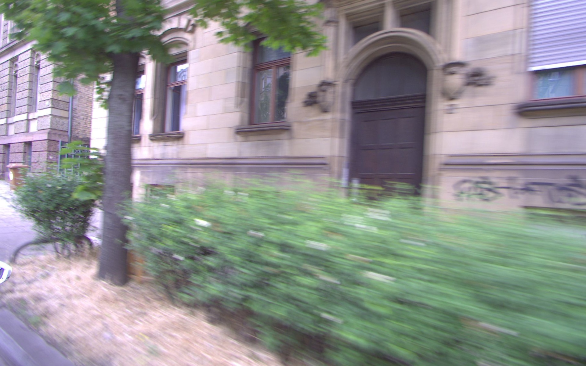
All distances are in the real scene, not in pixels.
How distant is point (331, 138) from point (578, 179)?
3.18 meters

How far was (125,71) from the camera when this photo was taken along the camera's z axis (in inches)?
119

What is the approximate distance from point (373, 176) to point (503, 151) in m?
1.84

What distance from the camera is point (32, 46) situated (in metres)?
2.45

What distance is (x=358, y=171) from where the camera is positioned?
17.2 feet

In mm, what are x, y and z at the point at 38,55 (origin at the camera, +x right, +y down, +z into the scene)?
(-2141, -1097, 2523)

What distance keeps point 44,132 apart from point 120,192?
11.0 meters

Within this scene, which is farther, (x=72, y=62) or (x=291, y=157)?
(x=291, y=157)

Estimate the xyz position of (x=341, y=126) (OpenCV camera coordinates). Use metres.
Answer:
(0.79, -1.06, 5.10)

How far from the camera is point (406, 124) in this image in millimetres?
4842

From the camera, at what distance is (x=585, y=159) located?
3435 mm

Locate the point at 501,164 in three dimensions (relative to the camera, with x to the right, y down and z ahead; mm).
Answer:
(2613, -325, 3803)

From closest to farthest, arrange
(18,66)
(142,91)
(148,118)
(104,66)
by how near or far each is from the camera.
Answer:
1. (104,66)
2. (148,118)
3. (142,91)
4. (18,66)

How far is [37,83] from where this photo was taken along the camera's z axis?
12.2 metres

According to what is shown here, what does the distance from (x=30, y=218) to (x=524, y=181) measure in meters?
5.95

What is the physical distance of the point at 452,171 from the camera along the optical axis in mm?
4063

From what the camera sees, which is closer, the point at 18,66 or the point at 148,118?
the point at 148,118

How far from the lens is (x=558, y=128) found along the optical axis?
11.8 feet

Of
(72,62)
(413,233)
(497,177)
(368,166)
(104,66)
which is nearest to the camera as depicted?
(72,62)

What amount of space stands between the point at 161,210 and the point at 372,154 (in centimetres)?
363

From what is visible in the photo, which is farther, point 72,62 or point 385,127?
point 385,127

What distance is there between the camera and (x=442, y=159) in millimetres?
4224

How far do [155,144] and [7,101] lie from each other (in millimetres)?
10897
